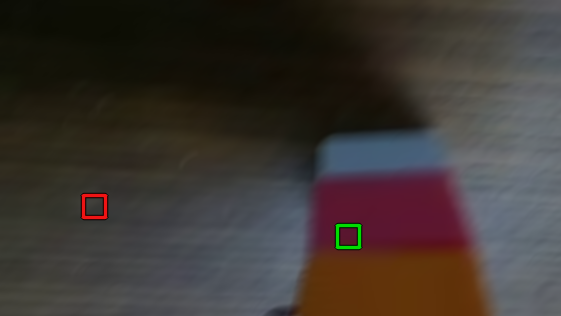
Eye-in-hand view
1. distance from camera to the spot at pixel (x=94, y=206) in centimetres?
16.6cm
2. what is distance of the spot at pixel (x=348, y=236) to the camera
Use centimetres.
10.9cm
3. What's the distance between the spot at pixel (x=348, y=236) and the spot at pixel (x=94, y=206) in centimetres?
7.8cm
